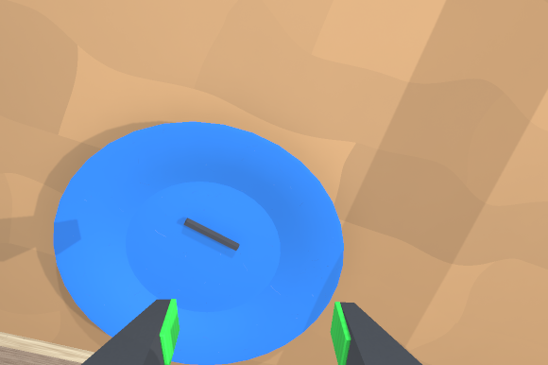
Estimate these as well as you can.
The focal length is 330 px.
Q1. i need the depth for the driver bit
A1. 24.8 centimeters

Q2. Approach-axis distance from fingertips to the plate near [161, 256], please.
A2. 12.5 centimeters

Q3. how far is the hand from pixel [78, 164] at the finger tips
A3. 17.9 centimeters

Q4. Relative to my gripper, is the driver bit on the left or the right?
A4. left

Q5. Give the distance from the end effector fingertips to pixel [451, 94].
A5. 19.7 centimeters

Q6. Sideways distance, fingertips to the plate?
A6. 7.5 centimeters to the left

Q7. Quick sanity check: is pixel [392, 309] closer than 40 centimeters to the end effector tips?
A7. yes

